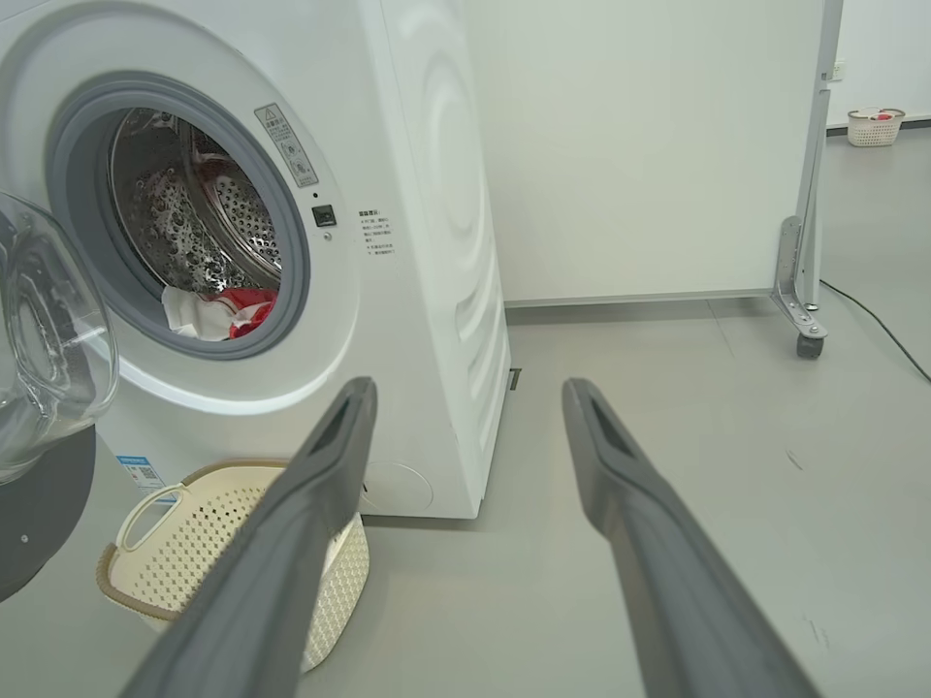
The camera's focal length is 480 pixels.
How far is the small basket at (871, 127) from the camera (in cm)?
231.5
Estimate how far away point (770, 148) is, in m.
0.887
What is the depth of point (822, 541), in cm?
60.7
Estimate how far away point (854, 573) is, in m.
0.562
